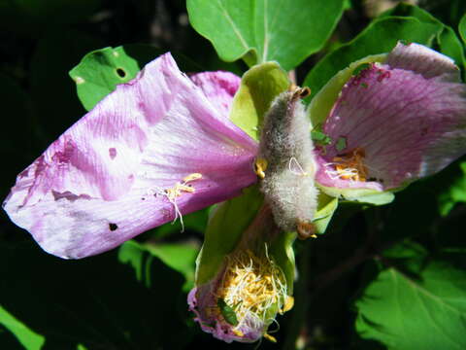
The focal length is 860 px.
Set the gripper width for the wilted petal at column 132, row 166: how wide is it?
2.6 centimeters
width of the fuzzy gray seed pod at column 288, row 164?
1.2 centimeters
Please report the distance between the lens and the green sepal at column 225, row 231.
18.2 centimeters
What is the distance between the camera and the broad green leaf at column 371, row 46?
19.6 centimeters
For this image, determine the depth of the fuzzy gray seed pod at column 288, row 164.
17.2 centimeters
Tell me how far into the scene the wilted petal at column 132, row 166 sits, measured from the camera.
16.7 centimeters
